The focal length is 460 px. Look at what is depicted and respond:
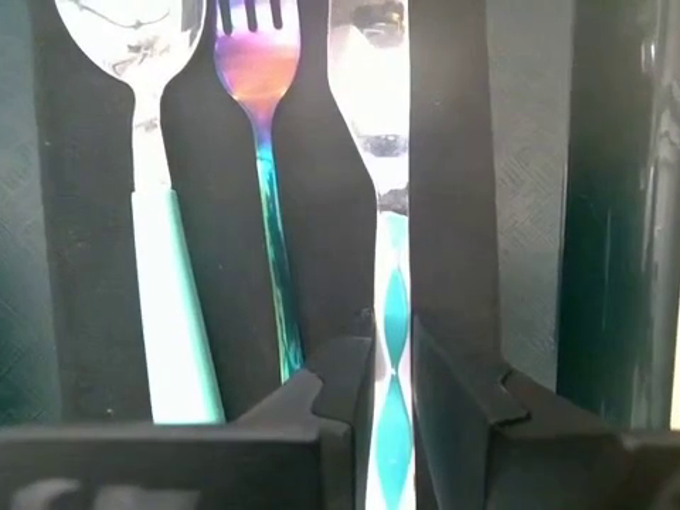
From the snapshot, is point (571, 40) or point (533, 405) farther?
point (571, 40)

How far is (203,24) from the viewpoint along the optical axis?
0.389 ft

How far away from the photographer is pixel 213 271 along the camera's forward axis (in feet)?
0.418

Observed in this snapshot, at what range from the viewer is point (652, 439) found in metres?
0.033

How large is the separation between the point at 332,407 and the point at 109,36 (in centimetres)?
11.1

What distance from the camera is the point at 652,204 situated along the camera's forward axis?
11.0 cm

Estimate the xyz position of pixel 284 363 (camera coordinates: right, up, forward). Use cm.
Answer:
(-1.5, -3.0, 12.5)

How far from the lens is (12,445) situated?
0.035 meters

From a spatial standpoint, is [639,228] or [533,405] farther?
[639,228]

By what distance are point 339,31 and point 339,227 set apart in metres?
0.050

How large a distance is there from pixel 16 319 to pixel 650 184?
173 millimetres

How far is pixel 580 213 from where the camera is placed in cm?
11.8

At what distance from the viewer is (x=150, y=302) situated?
0.402 feet

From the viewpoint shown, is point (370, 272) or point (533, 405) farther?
point (370, 272)

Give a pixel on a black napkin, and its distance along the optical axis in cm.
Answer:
[84, 213], 12.7 cm

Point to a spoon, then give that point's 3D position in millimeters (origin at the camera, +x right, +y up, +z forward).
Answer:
[169, 257], at (-45, -1, 121)

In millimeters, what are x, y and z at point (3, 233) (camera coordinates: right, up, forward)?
(-93, 6, 128)

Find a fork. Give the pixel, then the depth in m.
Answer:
[264,156], 0.122 m

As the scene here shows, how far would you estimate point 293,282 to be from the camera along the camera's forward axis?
4.91 inches

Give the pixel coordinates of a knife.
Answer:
(378, 184)

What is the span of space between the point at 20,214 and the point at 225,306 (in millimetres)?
62
